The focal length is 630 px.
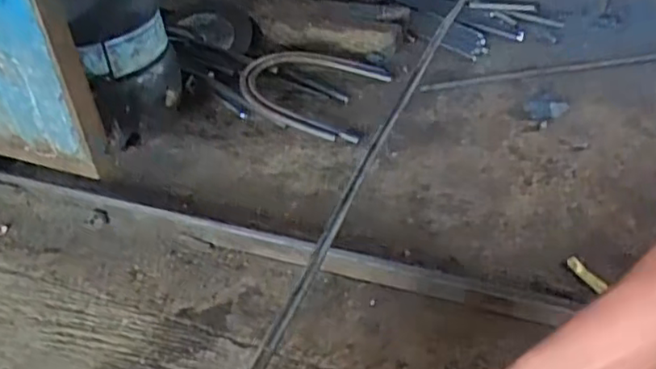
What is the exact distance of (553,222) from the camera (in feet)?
2.81

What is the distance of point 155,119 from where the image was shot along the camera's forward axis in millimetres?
1045

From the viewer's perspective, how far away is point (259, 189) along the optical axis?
3.197ft

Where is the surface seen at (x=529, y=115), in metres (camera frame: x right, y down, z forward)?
(0.335, -0.114, 1.051)

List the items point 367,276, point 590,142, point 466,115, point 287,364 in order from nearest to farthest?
point 287,364
point 367,276
point 590,142
point 466,115

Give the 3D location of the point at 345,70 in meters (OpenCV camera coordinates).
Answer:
(0.034, -0.219, 1.221)

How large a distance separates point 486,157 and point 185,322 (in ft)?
1.68

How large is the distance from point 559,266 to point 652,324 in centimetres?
39.6

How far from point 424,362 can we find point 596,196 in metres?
0.38

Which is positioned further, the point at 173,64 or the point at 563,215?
the point at 173,64

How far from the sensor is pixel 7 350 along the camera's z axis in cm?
74.5

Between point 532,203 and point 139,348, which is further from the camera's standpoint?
point 532,203

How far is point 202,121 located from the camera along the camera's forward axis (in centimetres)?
111.1

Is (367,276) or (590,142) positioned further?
(590,142)

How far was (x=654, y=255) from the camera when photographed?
1.291 ft

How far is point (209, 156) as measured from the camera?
1.05 metres

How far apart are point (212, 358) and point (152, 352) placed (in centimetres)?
7.3

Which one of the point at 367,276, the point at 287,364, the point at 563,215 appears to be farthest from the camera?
the point at 563,215

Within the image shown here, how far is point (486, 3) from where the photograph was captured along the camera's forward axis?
1391 mm

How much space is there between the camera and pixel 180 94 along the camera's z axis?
1108mm

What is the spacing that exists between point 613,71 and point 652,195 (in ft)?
1.19

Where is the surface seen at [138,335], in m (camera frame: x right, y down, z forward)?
(-0.221, 0.176, 0.740)

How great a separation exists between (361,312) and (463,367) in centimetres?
13.2
